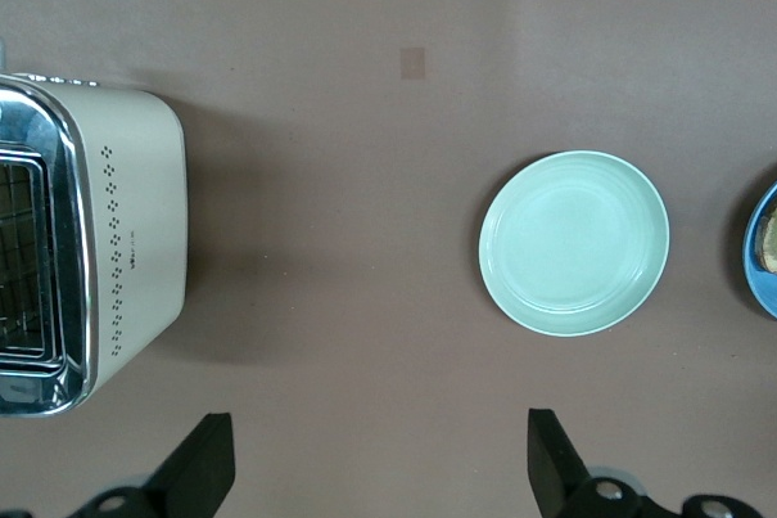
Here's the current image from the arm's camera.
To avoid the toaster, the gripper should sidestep right.
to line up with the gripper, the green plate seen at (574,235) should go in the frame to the left.
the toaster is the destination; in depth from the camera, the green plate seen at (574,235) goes closer
